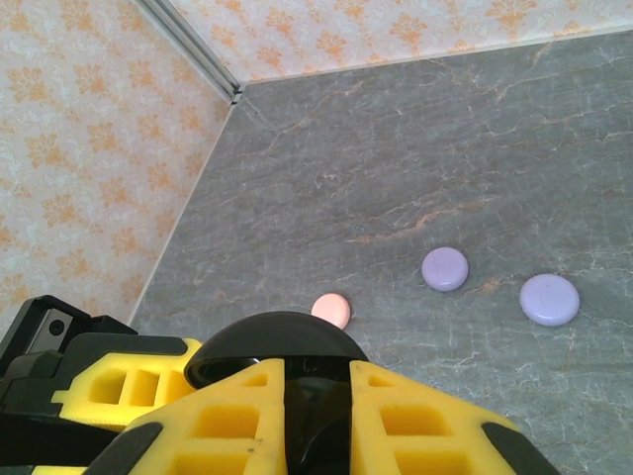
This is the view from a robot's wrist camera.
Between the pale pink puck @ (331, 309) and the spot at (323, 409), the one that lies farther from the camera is the pale pink puck @ (331, 309).
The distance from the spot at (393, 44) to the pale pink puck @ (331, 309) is 44 cm.
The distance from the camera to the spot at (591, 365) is 34 cm.
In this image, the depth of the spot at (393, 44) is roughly 62 cm.
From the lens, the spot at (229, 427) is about 7 cm away.
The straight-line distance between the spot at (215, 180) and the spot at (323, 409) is 67 cm.
